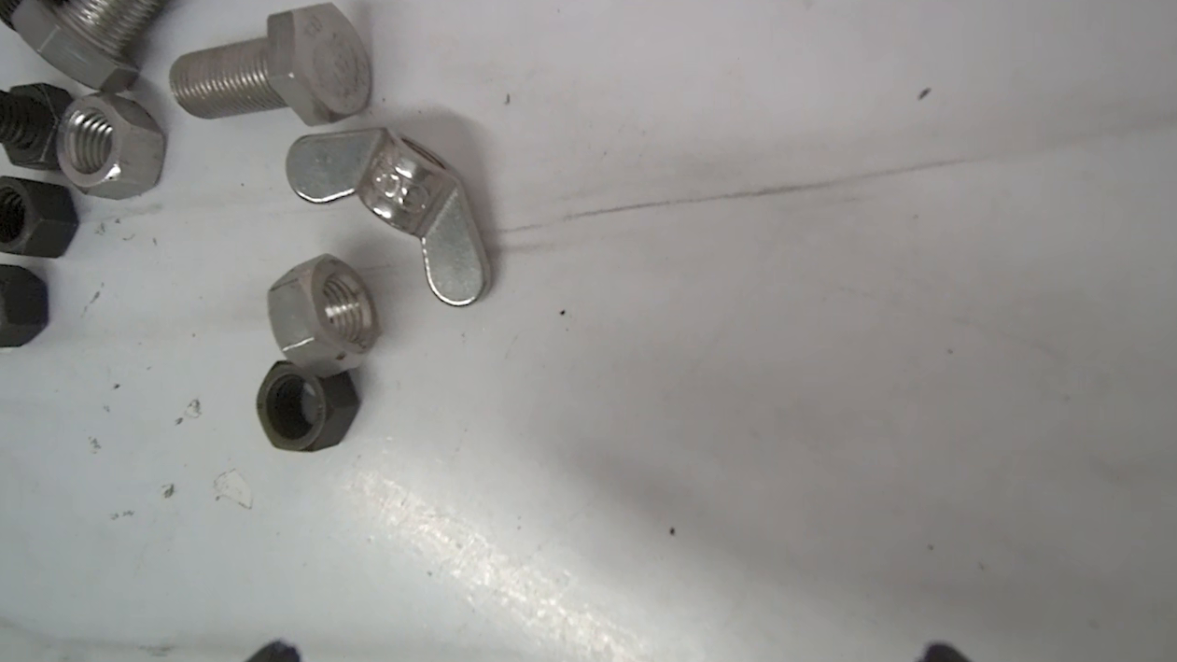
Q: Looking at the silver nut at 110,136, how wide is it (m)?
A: Around 0.028m, I'd say.
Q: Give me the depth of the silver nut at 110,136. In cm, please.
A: 17.7cm.
